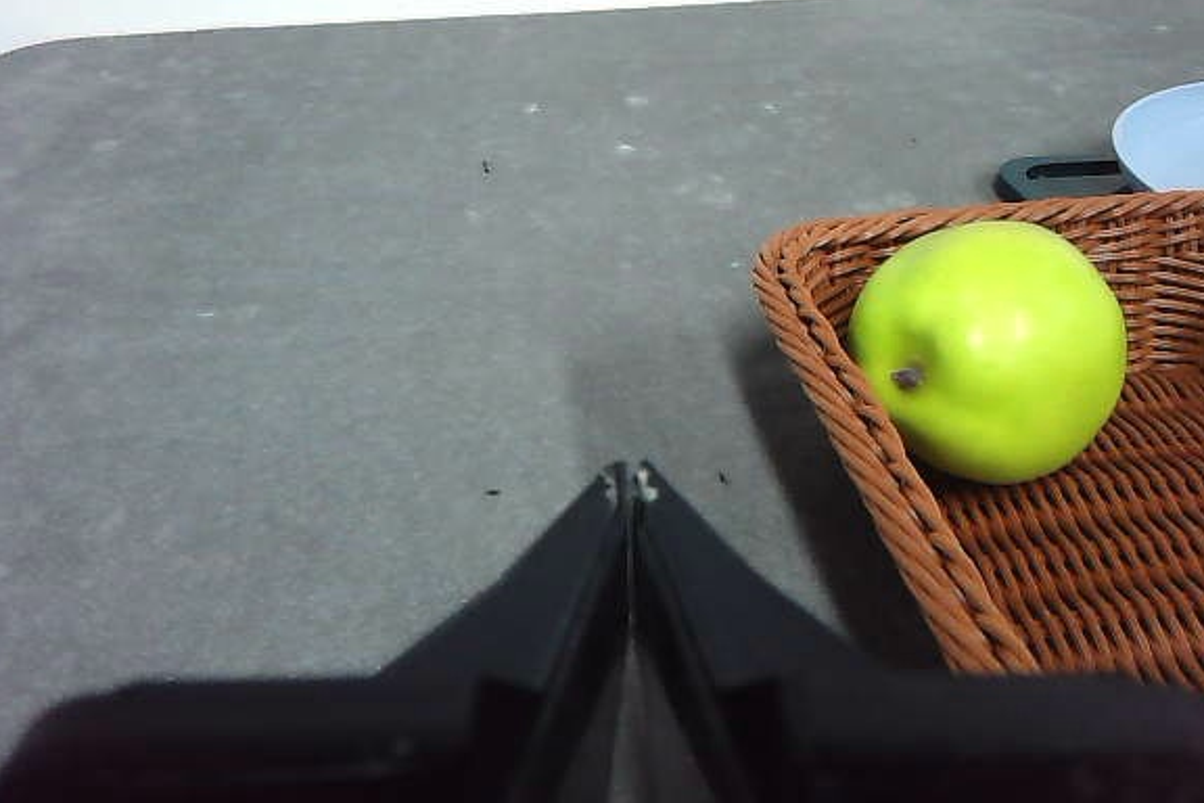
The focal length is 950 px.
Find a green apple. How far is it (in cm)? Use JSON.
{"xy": [991, 348], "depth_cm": 24.0}
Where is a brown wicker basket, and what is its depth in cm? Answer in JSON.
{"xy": [1117, 532], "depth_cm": 26.6}
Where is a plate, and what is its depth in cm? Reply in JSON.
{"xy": [1200, 132], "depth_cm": 48.9}
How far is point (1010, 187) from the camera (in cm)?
46.6
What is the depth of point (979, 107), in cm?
56.2
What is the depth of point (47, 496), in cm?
30.0
